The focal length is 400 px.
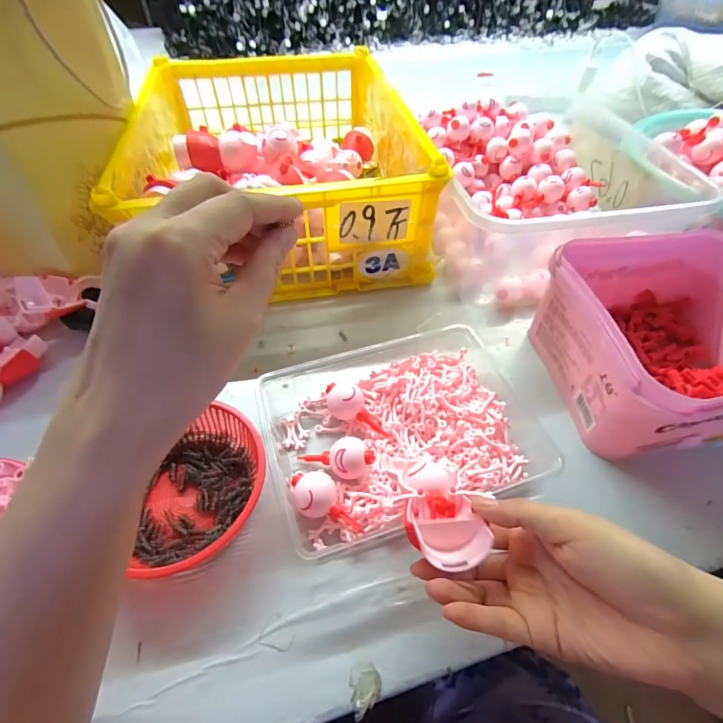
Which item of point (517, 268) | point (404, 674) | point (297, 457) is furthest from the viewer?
point (517, 268)

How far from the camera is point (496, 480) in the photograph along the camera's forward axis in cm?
32.9

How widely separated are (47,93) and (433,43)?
1.20m

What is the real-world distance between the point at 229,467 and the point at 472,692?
386mm

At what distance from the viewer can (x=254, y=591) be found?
296 millimetres

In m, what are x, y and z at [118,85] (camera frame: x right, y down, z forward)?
(-0.275, -0.312, 0.446)

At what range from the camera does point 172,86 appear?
647 mm

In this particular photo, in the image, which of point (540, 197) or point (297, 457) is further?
point (540, 197)

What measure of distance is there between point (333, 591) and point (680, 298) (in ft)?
1.55

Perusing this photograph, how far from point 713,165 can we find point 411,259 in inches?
16.26

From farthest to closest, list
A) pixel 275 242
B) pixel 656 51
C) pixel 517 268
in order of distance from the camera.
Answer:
pixel 656 51 > pixel 517 268 > pixel 275 242

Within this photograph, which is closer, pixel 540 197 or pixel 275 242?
pixel 275 242

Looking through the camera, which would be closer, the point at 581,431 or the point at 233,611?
the point at 233,611

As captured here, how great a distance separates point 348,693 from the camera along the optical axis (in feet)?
0.85

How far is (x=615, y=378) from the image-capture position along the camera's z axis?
31.6 centimetres

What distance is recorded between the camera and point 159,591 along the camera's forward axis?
29.1cm

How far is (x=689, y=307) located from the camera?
43.8 cm

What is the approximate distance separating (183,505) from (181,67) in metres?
0.69

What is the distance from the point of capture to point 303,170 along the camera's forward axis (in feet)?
1.66

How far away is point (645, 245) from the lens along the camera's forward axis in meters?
0.40

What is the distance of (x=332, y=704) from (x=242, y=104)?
824 mm

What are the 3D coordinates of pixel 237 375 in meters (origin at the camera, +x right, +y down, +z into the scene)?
(-0.130, 0.014, 0.413)

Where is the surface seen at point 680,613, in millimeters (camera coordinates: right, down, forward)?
(147, 116, 182)
